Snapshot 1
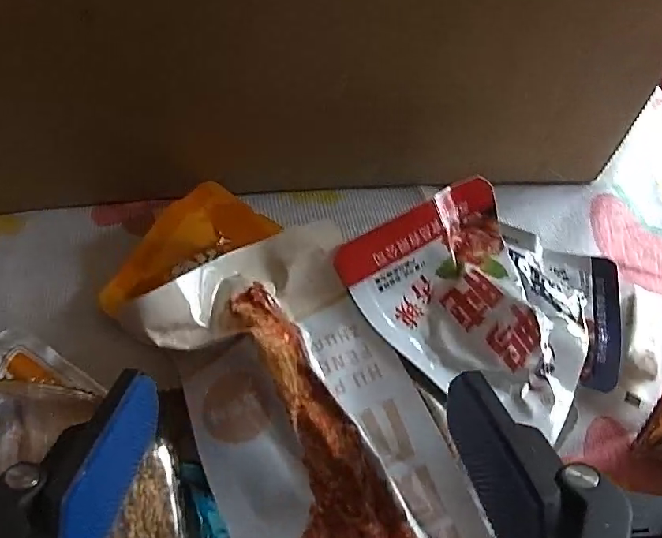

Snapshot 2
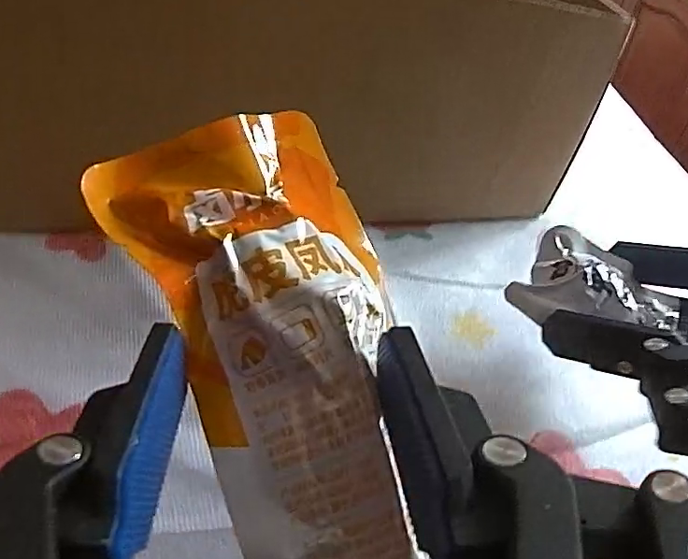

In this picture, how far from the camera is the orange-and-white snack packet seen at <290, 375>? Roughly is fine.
~11 cm
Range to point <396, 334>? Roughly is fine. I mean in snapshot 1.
~13 cm
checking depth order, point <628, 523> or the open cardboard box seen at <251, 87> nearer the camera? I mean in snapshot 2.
Point <628, 523>
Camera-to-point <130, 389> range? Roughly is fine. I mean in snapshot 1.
~10 cm
